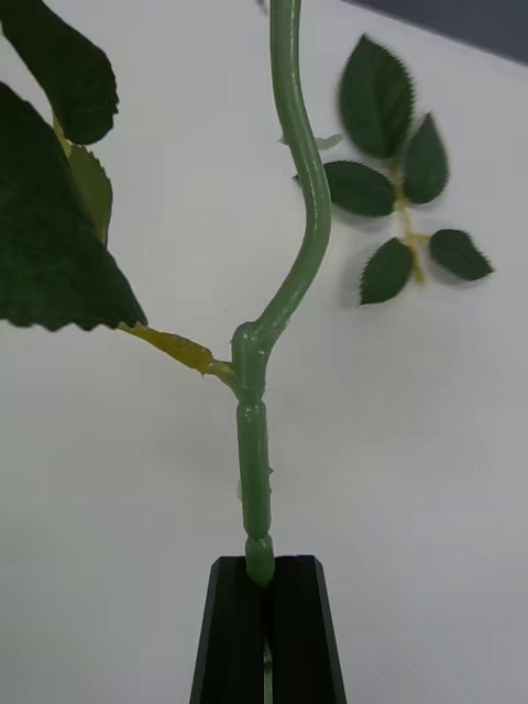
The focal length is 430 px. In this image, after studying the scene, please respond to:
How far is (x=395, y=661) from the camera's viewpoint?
24.8 centimetres

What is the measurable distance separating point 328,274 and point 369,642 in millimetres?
214

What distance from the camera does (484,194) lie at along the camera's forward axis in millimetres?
261

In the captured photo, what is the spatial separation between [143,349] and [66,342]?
0.133ft

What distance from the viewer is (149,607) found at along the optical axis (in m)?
0.232

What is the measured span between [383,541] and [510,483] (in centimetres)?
8.7

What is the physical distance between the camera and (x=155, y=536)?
23.4cm

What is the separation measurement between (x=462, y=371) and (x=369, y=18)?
21.7 cm

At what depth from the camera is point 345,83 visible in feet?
0.821

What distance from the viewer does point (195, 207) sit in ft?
0.787

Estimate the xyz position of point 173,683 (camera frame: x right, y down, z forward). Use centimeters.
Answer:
(-4.6, 18.0, 23.3)

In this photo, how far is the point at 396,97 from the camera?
0.244m

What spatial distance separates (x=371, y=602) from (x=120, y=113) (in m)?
0.310

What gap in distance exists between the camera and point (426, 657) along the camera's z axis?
0.251 metres

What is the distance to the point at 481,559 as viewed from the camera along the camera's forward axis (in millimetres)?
256

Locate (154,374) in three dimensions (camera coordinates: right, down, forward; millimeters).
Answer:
(-56, 11, 235)

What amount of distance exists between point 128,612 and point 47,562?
50mm

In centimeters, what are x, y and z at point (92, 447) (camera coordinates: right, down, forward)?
(-8.8, 5.0, 23.1)
